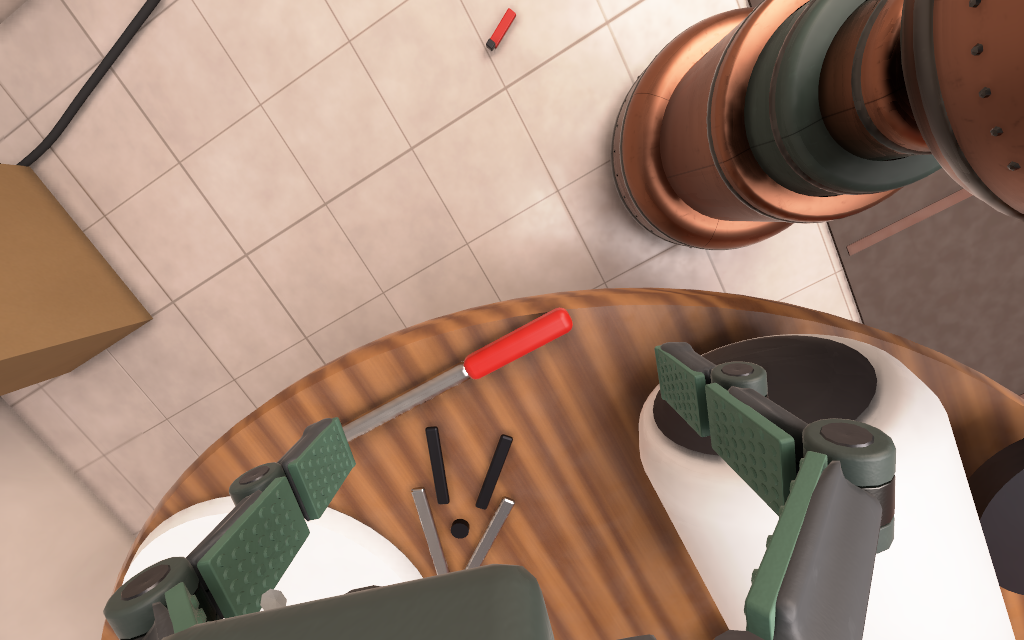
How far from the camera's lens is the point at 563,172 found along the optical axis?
1077 mm

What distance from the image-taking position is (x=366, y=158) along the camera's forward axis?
3.549 feet

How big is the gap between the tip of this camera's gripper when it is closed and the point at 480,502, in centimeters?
37.4

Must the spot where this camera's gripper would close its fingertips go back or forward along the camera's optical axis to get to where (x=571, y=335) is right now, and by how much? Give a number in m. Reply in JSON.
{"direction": "forward", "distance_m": 0.267}

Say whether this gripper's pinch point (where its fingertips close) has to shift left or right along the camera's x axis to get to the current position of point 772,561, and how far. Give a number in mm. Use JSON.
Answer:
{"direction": "right", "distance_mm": 49}

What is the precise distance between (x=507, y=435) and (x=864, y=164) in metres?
0.61

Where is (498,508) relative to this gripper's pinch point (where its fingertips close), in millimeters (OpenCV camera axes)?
(-12, 202, 322)

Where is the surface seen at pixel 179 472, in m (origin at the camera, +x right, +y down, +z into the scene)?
(-1.181, 0.541, 1.367)

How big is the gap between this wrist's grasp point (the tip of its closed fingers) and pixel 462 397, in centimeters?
30.1

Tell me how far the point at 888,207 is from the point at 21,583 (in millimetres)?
2751

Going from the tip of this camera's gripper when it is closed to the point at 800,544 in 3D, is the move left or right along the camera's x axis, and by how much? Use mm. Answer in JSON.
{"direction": "right", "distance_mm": 54}

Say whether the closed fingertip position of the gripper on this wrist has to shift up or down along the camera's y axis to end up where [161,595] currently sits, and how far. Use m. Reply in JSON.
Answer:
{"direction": "down", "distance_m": 0.026}

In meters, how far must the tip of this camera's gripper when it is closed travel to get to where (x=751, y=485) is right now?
0.09

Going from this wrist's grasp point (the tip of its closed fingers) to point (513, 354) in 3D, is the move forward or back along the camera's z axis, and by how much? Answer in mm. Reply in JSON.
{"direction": "forward", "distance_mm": 246}

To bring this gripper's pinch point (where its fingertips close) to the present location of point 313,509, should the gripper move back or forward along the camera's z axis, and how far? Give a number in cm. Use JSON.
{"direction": "back", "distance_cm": 2.9}

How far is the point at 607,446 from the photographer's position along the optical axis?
1.543 feet

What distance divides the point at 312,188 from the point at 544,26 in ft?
2.51

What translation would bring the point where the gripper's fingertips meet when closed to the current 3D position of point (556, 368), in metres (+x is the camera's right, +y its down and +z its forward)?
(0.057, 0.018, 0.278)

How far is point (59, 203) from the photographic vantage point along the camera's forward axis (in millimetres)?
1135

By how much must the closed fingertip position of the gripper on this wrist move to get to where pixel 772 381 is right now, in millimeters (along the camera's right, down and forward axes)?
(212, 11, 138)
